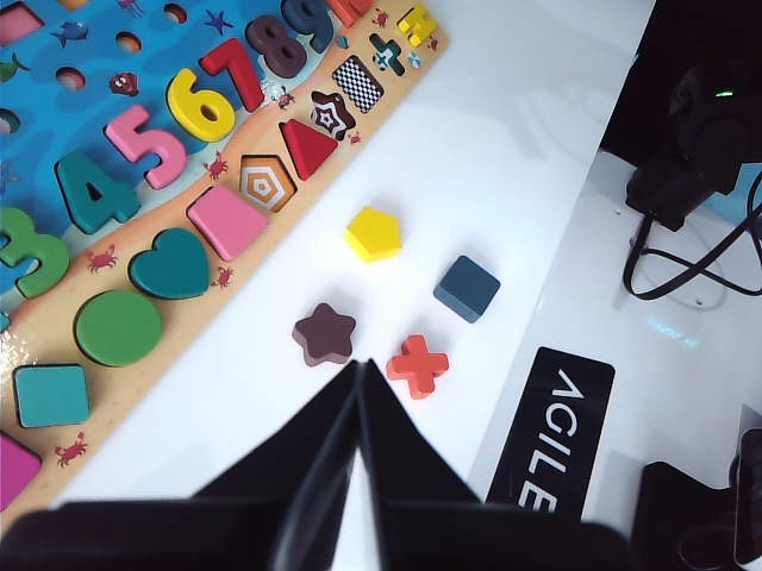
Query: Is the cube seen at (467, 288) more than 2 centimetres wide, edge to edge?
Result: Yes.
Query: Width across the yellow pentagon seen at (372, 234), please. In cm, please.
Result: 3.5
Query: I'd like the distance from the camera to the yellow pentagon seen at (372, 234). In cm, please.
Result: 34.1
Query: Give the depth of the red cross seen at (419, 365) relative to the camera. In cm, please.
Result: 31.1
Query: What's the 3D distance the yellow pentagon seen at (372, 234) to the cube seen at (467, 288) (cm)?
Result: 6.9
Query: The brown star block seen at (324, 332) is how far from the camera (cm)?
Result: 30.1
